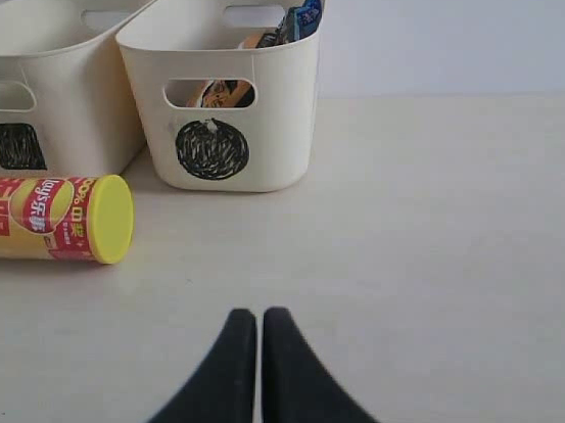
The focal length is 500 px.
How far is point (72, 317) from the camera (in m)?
0.37
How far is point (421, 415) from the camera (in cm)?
28.9
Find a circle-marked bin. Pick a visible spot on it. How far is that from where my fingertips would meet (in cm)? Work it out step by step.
Where the fingertips would meet: pixel (262, 342), depth ≈ 12.0 cm
Circle-marked bin: pixel (181, 40), depth ≈ 59.4 cm
Ahead = object depth - fingertip depth = 59.4 - 12.0 = 47.4 cm
Right of the fingertips ≈ -9.7 cm
Down from the fingertips ≈ -22.9 cm
Total distance = √(ahead² + right² + down²) = √(47.4² + (-9.7)² + (-22.9)²) = 53.5 cm
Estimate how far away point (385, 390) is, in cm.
30.3
